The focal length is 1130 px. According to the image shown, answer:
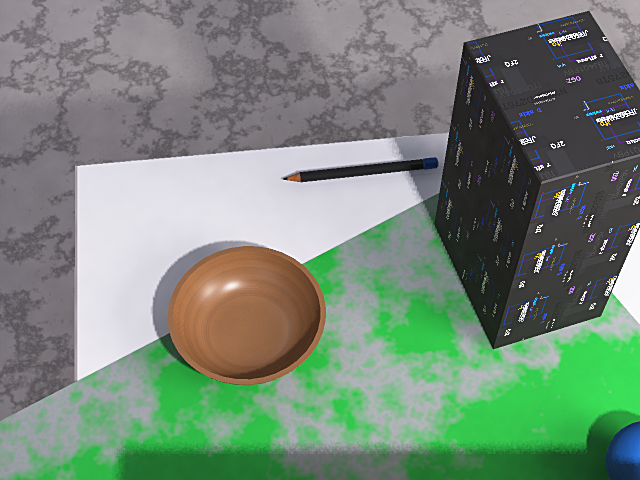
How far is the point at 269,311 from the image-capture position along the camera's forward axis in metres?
0.648

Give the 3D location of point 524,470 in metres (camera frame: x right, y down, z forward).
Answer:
(0.108, 0.122, 0.601)

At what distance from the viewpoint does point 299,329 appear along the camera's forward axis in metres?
0.638

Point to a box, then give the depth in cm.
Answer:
(541, 176), 50.7 cm

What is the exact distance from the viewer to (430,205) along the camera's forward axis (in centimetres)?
69.4

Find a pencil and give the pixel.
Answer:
(364,170)

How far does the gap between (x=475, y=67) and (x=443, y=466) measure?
211mm

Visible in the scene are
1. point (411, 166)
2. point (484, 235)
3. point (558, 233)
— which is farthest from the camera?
point (411, 166)

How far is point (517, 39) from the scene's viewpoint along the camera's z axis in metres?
0.551

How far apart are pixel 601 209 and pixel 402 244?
0.526ft

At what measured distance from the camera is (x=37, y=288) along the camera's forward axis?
1.413 metres

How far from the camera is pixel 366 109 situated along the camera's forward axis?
5.158 ft

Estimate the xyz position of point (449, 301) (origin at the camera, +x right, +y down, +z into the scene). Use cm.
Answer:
(7.5, 3.6, 65.7)

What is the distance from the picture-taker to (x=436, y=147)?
719 millimetres

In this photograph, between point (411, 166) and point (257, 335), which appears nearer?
point (257, 335)

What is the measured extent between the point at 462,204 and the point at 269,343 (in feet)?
0.435

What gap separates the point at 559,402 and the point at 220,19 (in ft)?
3.783

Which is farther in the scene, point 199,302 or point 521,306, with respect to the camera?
point 199,302

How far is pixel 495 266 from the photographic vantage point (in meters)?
0.596
